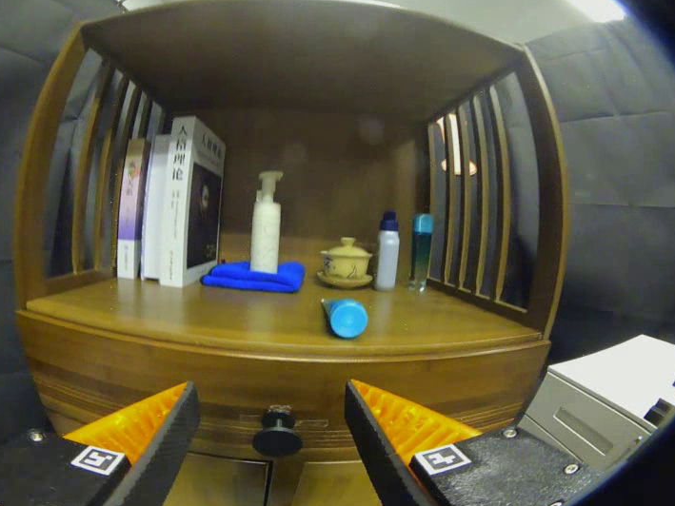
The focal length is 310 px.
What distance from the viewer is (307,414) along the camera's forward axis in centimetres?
21.3

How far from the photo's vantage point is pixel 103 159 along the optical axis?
0.303m

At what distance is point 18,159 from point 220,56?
0.731 m

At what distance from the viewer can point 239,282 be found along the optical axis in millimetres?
393

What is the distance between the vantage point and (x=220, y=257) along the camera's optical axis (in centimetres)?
53.3

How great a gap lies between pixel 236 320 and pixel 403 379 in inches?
6.11

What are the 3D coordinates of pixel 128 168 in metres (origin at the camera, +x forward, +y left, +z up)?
(0.348, 0.284, 0.139)

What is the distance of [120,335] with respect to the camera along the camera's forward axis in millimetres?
189

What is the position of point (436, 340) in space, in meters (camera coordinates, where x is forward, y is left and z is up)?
(0.250, -0.088, -0.084)

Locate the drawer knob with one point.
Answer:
[278,438]

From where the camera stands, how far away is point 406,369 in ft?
0.730

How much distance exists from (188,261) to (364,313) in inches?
10.21

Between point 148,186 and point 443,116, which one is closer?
point 148,186

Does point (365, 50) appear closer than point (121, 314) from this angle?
No

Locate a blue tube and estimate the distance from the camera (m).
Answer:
[346, 317], 0.244 m

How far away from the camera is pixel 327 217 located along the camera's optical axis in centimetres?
57.0

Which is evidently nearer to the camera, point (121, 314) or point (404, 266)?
point (121, 314)

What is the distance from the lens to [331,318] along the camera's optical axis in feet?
0.794

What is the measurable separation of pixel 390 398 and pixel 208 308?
0.222 metres
